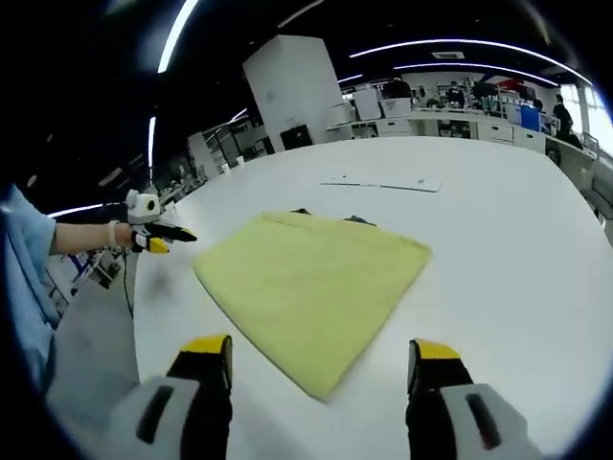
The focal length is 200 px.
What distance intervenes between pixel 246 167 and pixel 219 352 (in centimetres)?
145.5

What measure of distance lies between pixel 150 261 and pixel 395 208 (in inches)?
27.14

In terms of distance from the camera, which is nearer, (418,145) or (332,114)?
(418,145)

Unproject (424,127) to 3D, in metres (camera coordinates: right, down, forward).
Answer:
(1.407, -1.527, 2.044)

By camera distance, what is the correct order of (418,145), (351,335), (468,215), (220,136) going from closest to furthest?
(351,335) < (468,215) < (418,145) < (220,136)

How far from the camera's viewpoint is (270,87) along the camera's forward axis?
2320mm

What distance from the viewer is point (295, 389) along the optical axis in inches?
5.23

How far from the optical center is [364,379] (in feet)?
0.413

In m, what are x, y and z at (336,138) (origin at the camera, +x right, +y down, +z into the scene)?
(0.287, -1.558, 2.664)

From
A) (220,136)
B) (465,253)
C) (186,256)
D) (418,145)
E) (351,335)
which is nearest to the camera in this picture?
(351,335)

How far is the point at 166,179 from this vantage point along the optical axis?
4169mm

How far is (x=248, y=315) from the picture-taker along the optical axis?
209 mm

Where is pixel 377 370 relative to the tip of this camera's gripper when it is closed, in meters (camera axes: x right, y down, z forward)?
(0.035, 0.041, 0.001)

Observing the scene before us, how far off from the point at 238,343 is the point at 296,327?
0.067 metres

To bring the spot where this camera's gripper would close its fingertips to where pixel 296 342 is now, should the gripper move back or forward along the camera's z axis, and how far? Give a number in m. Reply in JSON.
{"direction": "forward", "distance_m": 0.041}

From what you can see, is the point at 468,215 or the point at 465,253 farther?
the point at 468,215

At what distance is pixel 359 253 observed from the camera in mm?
238

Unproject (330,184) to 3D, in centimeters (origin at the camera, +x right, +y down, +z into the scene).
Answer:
(3.4, -14.7, 47.8)

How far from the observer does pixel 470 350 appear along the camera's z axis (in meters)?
0.109

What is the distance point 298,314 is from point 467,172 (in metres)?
0.453

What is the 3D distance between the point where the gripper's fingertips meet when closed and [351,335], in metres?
0.042

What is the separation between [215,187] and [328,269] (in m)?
1.106

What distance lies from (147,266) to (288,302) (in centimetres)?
54.5

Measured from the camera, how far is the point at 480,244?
18.7 cm

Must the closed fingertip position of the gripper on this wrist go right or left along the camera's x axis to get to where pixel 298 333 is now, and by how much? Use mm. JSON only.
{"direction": "left", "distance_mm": 29}

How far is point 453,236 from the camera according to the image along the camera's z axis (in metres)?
0.215
